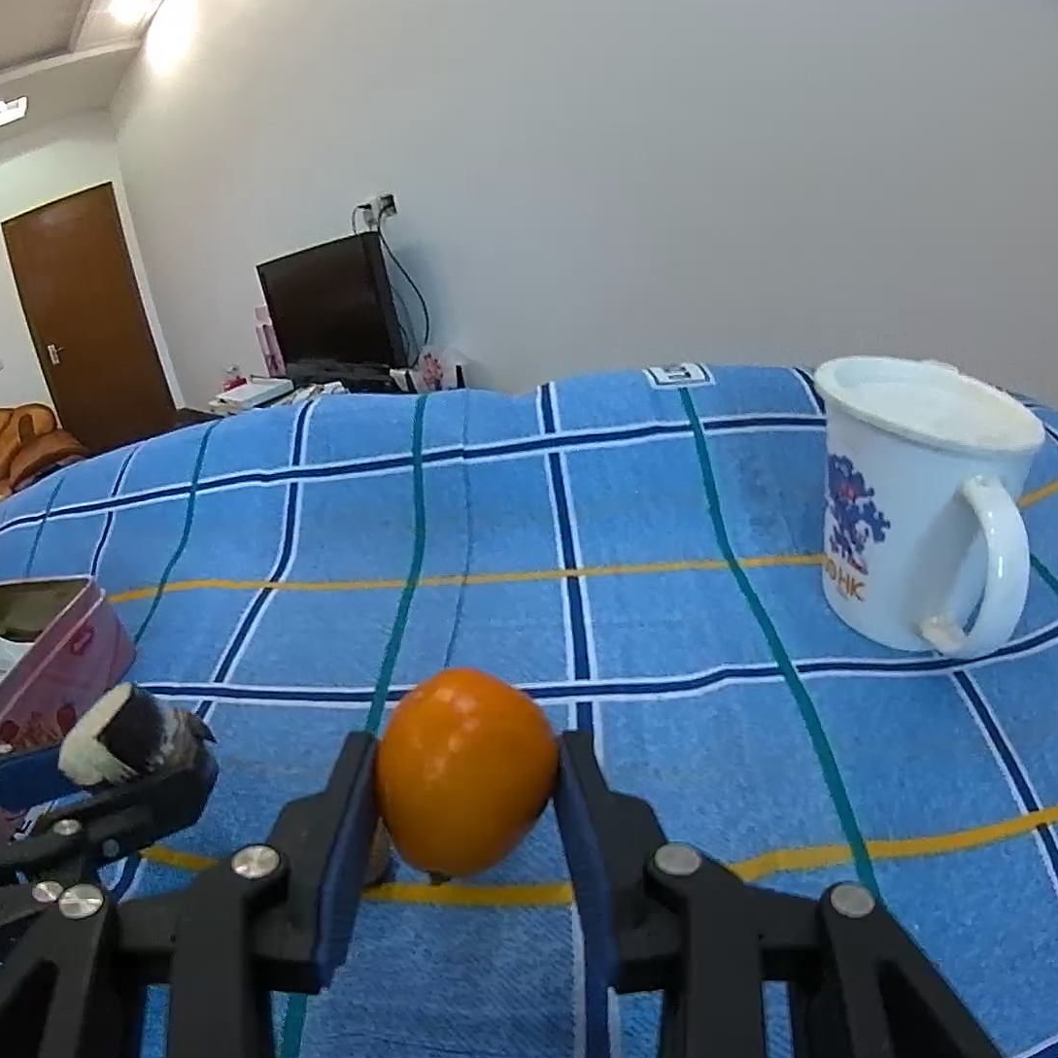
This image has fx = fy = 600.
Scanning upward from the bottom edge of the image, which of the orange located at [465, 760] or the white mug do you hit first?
The orange
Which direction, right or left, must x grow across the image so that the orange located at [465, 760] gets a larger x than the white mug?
Left
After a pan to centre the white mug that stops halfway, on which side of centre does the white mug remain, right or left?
Right
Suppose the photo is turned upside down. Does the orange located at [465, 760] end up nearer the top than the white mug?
Yes
